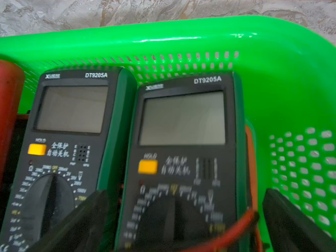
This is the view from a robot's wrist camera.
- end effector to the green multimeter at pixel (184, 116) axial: 41 millimeters.
